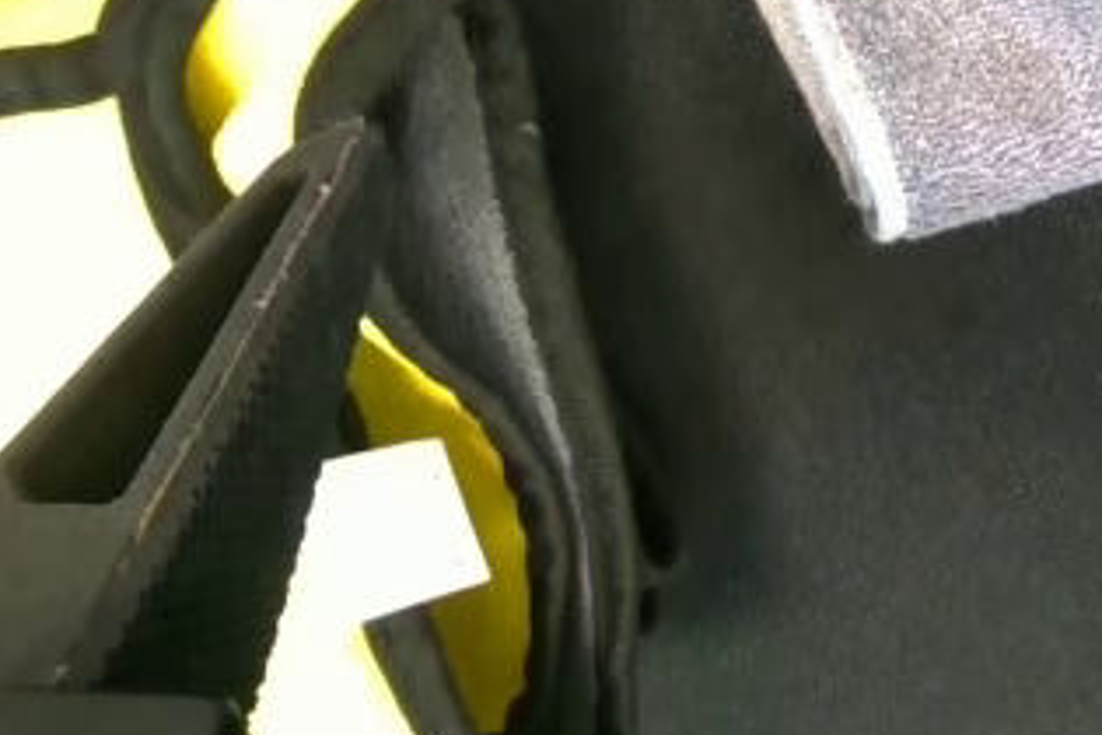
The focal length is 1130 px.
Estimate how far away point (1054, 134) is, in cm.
19.6
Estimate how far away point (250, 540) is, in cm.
8.6
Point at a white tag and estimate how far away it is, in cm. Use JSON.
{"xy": [390, 547], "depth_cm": 16.7}
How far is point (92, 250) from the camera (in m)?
0.170
